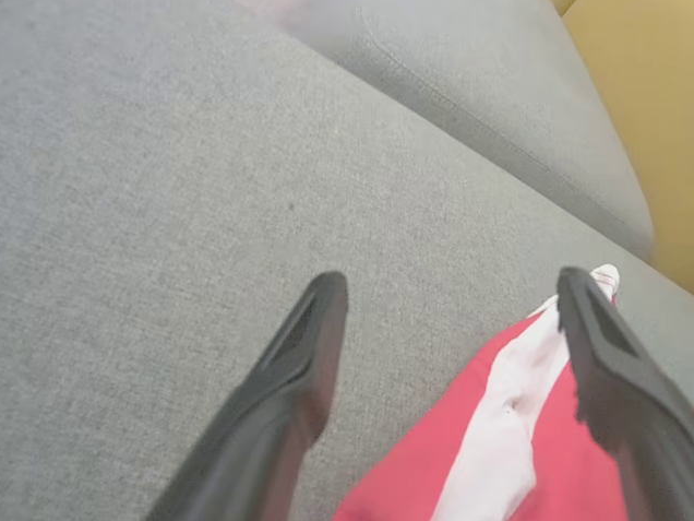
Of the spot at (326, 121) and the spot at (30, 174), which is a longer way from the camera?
spot at (326, 121)
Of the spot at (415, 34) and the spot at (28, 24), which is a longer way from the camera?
spot at (415, 34)
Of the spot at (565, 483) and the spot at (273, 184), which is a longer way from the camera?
spot at (273, 184)
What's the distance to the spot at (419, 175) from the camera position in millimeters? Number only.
354
